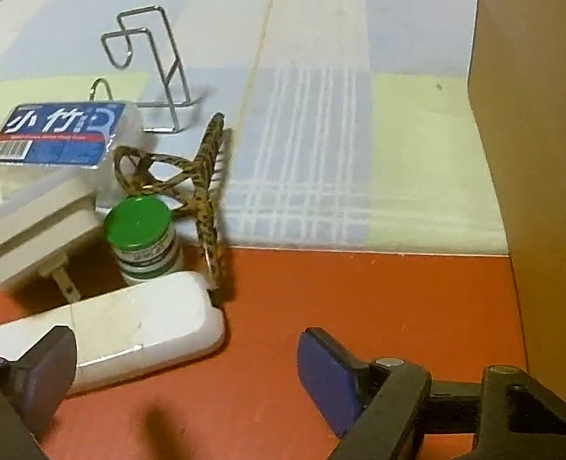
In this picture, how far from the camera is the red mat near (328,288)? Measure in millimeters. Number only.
227
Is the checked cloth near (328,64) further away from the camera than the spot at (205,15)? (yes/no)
no
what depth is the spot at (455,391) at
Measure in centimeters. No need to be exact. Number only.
9
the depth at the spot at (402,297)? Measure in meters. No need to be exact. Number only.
0.22
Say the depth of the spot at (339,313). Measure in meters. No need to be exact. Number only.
0.22
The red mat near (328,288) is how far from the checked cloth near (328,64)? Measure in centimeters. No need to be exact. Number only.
16
